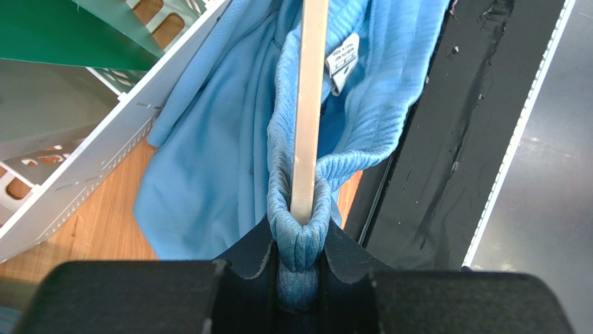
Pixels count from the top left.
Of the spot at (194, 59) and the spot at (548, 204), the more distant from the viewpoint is the spot at (548, 204).
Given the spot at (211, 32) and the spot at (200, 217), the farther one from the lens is the spot at (200, 217).
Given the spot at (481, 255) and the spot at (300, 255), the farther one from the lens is the spot at (481, 255).
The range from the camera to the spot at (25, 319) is 0.031 m.
